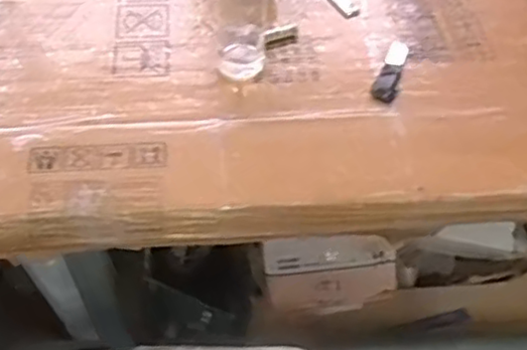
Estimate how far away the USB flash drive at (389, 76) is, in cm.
76.0
